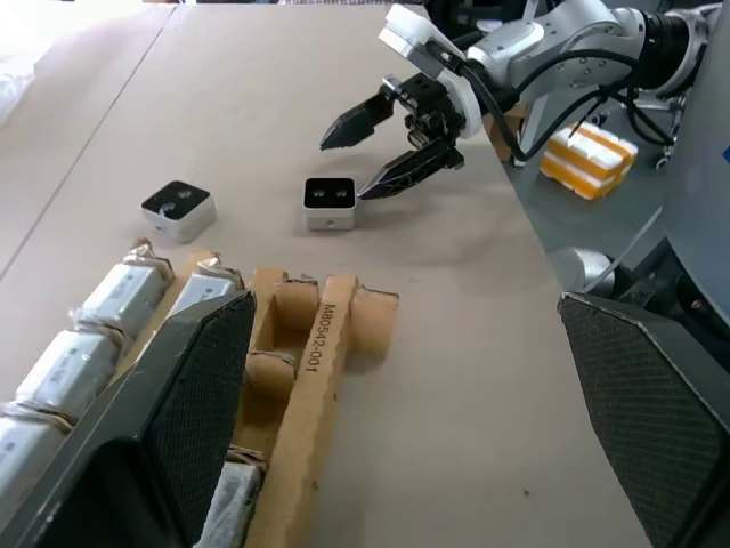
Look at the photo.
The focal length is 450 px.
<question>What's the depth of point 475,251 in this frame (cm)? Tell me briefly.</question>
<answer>Along the camera's viewing axis, point 475,251 is 32.7 cm out.</answer>
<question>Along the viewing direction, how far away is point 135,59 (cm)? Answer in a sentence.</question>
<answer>The estimated depth of point 135,59 from the camera is 52.1 cm.</answer>
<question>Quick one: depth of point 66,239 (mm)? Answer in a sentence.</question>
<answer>From the viewpoint of this photo, point 66,239 is 320 mm away.</answer>
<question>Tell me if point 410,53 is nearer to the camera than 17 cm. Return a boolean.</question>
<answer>False</answer>
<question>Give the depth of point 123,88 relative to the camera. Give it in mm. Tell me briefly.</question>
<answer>The distance between the lens and point 123,88 is 477 mm.</answer>
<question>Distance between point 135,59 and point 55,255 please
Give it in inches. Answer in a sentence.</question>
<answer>The real-world distance between point 135,59 and point 55,255 is approximately 12.8 in.</answer>
